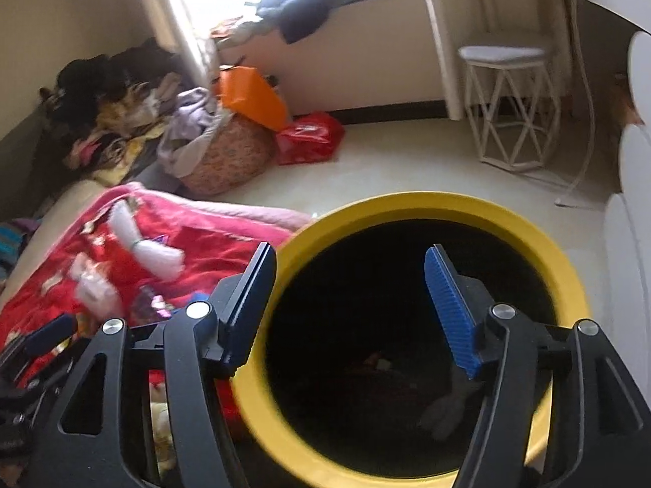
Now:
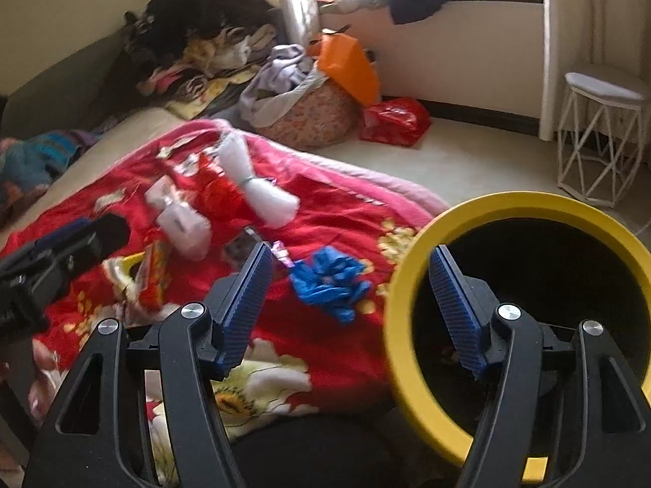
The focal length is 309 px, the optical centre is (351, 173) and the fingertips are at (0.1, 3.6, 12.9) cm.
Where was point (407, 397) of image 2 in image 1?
[262, 440]
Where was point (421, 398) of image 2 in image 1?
[278, 440]
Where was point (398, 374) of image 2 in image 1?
[251, 420]
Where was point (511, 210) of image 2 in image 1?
[374, 217]
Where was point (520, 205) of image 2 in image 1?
[384, 210]
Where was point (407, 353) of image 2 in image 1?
[256, 393]
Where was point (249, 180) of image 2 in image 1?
[136, 243]
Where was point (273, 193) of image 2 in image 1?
[159, 250]
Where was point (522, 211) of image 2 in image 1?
[388, 215]
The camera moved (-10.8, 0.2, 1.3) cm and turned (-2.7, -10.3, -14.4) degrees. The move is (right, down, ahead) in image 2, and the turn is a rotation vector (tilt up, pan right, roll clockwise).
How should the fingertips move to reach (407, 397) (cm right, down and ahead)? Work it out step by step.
Match in image 1: (262, 440)
Lens distortion: too large to triangulate
Estimated depth ≈ 15.0 cm
Right of the camera ≈ 3.4 cm
Down from the camera ≈ 13.7 cm
Offset = (right, down, depth) - fingertips = (3.4, 13.7, 15.0) - (0.1, 3.6, 12.9) = (3.3, 10.1, 2.1) cm
If I closed now, would that point be between the fingertips? no
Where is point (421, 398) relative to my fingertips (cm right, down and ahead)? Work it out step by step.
Match in image 1: (278, 440)
Lens distortion: too large to triangulate
Estimated depth ≈ 15.0 cm
Right of the camera ≈ 4.3 cm
Down from the camera ≈ 14.0 cm
Offset = (right, down, depth) - fingertips = (4.3, 14.0, 15.0) - (0.1, 3.6, 12.9) = (4.2, 10.4, 2.1) cm
If I closed now, would that point be between the fingertips? no
